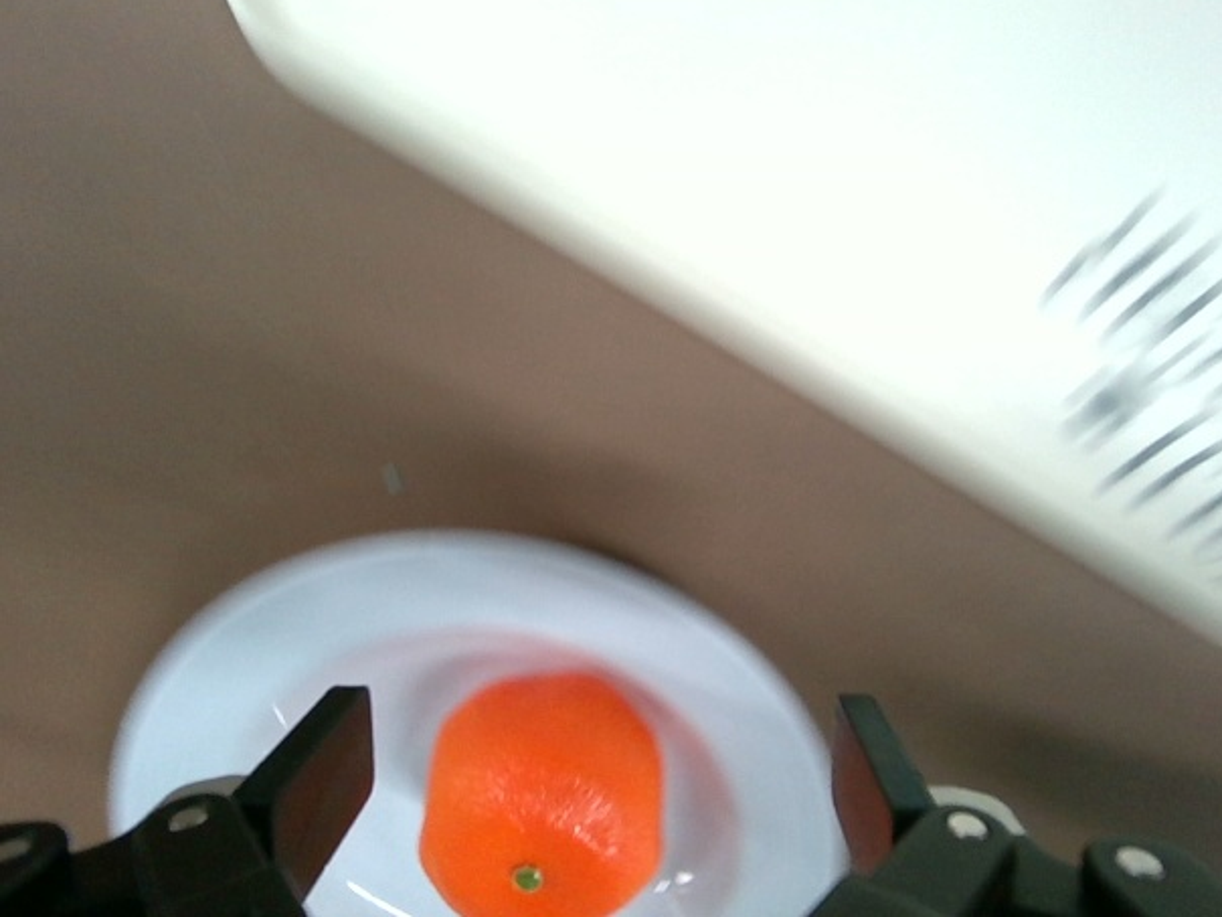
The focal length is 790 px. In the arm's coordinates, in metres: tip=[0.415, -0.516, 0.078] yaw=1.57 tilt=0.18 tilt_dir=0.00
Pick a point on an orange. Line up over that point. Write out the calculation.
Orange: pixel (541, 824)
Going straight down, the gripper lands at: (618, 584)
Gap right in the picture ≈ -0.018 m
Gap up in the picture ≈ -0.042 m
Picture right, in the arm's axes = (cos(yaw), sin(yaw)) = (cos(1.57), sin(1.57)) = (0.001, 1.000)
Picture up, in the arm's axes = (-sin(yaw), cos(yaw)) = (-1.000, 0.001)
Move = gap right * picture right + gap up * picture up = -0.018 * (0.001, 1.000) + (-0.042) * (-1.000, 0.001) = (0.042, -0.018) m
Goal = tip + move = (0.415, -0.516) + (0.042, -0.018) = (0.457, -0.534) m
Length of the move = sqrt(0.042^2 + (-0.018)^2) = 0.046 m
Lined up already (within 0.02 m)? 0.046 >= 0.02, so no
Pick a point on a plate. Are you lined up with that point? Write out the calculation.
Plate: pixel (419, 618)
Going straight down, the gripper lands at: (618, 584)
Gap right in the picture ≈ -0.060 m
Gap up in the picture ≈ -0.011 m
Picture right, in the arm's axes = (cos(yaw), sin(yaw)) = (cos(1.57), sin(1.57)) = (0.001, 1.000)
Picture up, in the arm's axes = (-sin(yaw), cos(yaw)) = (-1.000, 0.001)
Move = gap right * picture right + gap up * picture up = -0.060 * (0.001, 1.000) + (-0.011) * (-1.000, 0.001) = (0.011, -0.060) m
Goal = tip + move = (0.415, -0.516) + (0.011, -0.060) = (0.426, -0.576) m
Length of the move = sqrt(0.011^2 + (-0.060)^2) = 0.061 m
Lined up (within 0.02 m)? 0.061 >= 0.02, so no
